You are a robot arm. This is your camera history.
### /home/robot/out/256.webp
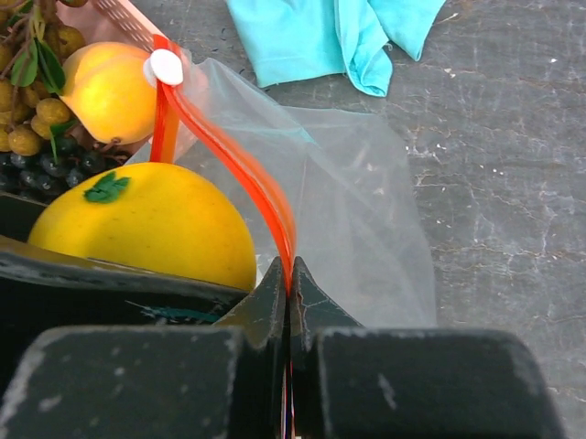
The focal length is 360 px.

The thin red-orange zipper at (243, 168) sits 13cm from the camera.
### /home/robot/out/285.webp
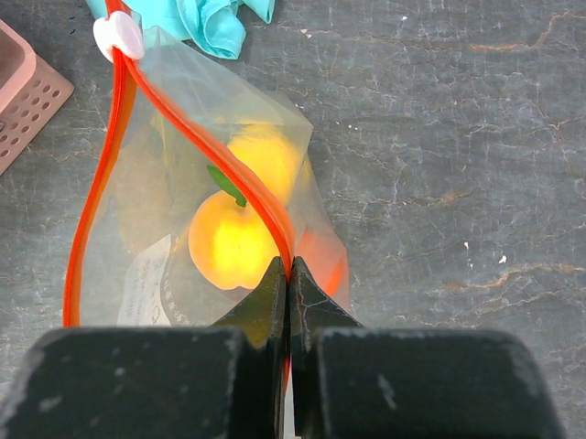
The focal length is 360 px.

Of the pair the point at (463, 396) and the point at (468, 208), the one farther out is the point at (468, 208).
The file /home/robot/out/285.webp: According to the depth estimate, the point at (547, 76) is 40cm from the camera.
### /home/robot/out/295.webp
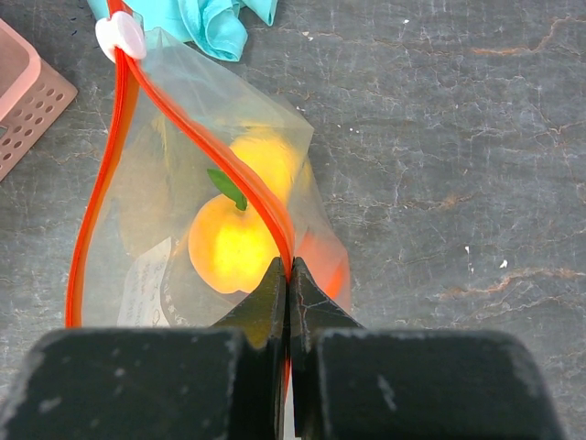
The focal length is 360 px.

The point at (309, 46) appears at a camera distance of 37cm.
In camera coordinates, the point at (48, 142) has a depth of 35cm.
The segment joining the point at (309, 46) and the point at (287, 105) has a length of 7cm.
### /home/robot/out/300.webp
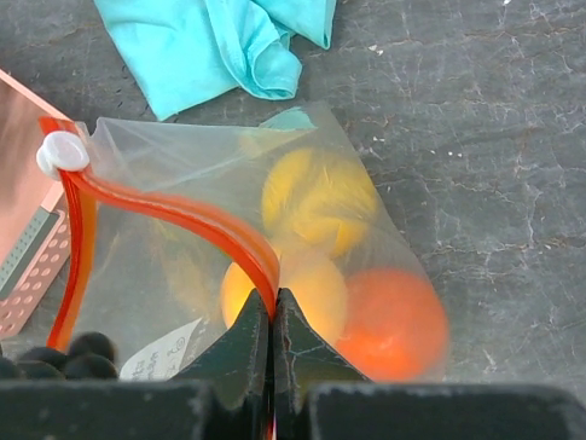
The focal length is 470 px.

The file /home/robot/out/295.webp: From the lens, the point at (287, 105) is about 37cm away.
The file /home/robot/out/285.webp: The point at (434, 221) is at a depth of 39cm.
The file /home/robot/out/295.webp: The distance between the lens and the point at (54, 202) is 36cm.
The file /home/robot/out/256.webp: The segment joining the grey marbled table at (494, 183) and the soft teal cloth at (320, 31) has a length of 22cm.
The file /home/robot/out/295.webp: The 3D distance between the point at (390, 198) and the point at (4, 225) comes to 40cm.
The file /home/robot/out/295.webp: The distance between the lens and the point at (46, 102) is 32cm.
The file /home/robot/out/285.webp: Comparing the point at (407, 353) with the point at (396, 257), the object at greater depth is the point at (396, 257).
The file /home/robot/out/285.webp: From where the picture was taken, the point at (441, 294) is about 40cm away.
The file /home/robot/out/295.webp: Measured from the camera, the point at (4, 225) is 35cm away.
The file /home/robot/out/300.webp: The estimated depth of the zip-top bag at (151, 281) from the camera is 41cm.
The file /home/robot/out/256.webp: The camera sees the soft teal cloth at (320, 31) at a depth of 32cm.
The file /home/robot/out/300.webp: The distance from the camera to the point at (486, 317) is 36cm.
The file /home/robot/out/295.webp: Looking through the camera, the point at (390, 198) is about 39cm away.
